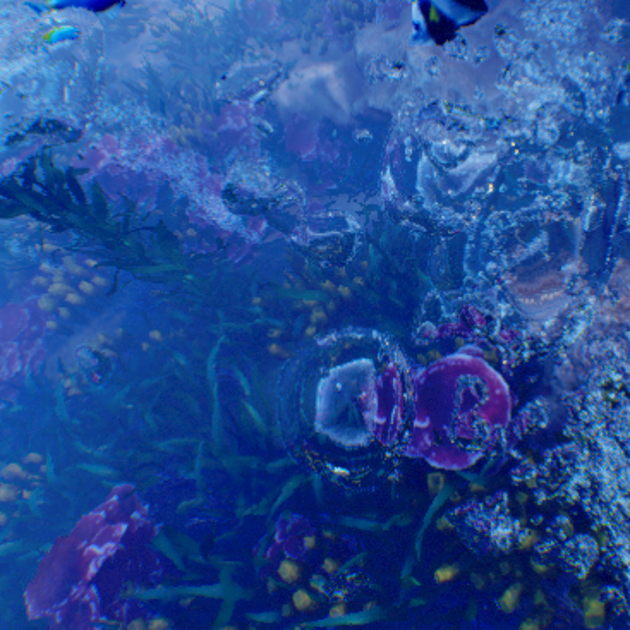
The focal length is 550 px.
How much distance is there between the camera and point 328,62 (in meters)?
9.15

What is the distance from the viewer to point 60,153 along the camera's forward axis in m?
9.38

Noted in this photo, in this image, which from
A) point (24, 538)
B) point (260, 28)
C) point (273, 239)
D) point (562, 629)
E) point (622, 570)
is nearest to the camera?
point (622, 570)

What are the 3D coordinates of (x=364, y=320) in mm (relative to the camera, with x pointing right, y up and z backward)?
(710, -29, -7492)

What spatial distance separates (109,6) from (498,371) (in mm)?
4531

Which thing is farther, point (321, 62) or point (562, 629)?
point (321, 62)

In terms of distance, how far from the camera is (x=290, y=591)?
5680 mm

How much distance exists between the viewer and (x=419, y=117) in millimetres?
7444

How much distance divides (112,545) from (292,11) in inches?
373

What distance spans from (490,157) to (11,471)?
25.5 feet

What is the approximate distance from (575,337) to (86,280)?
23.7 feet

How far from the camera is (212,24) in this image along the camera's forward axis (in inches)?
419

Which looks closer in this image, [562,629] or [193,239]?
[562,629]

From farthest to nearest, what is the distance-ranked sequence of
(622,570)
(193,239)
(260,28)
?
(260,28), (193,239), (622,570)

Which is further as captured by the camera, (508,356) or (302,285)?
(302,285)

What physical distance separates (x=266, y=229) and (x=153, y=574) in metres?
4.70

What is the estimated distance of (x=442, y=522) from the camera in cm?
489

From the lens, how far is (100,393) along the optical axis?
8436mm

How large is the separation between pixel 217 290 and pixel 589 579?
19.5 ft

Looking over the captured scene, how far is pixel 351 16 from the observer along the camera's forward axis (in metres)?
8.91

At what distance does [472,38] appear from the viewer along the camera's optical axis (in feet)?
24.7

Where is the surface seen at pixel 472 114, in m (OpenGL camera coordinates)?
(2.20, 2.80, -7.09)

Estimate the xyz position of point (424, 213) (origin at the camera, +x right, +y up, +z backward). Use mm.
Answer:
(1586, 1464, -7577)
